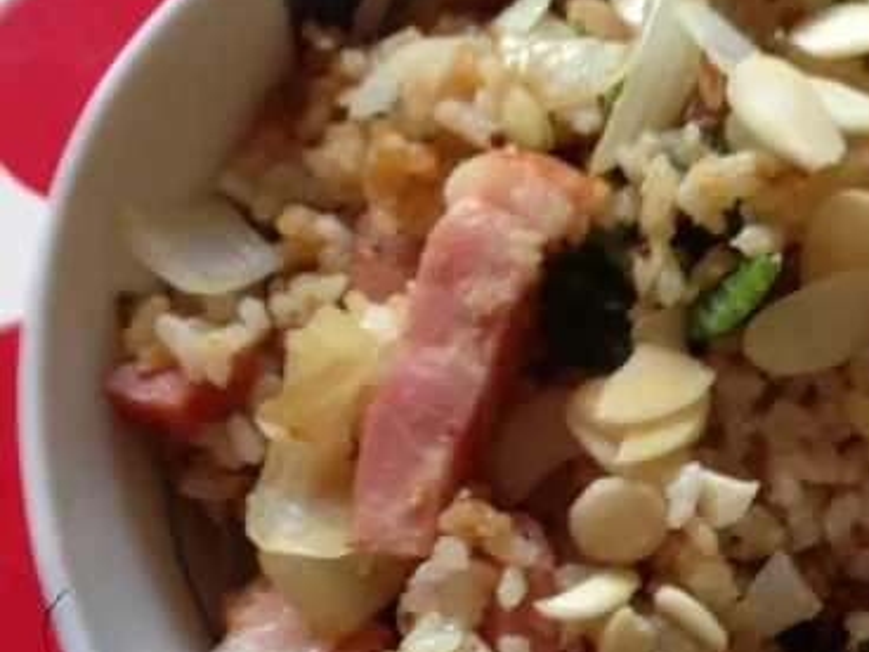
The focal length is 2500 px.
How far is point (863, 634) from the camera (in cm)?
27.3
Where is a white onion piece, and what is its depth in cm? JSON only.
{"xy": [655, 62], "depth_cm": 27.3}
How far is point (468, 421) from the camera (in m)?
0.260
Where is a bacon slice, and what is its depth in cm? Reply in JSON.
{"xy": [461, 343], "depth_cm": 26.2}
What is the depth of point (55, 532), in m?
0.259
